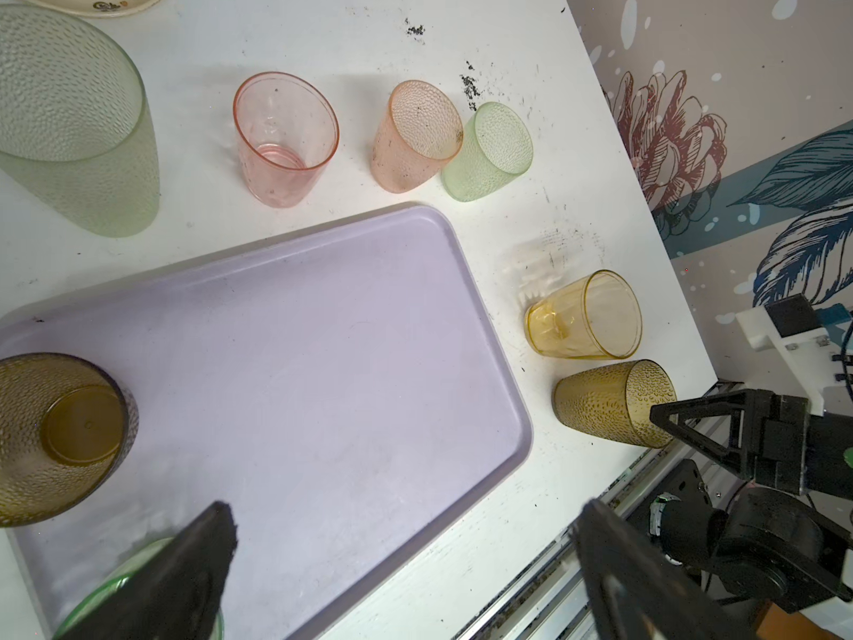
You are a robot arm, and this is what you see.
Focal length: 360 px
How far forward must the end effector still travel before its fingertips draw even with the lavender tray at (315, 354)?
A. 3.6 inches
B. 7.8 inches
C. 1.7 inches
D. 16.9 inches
B.
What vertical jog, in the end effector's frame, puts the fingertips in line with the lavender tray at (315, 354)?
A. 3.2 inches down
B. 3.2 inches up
A.
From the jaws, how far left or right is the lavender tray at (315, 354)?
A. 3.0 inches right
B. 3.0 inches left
B.
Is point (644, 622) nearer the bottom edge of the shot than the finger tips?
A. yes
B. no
A.
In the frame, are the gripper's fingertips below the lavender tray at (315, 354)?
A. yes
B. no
A.
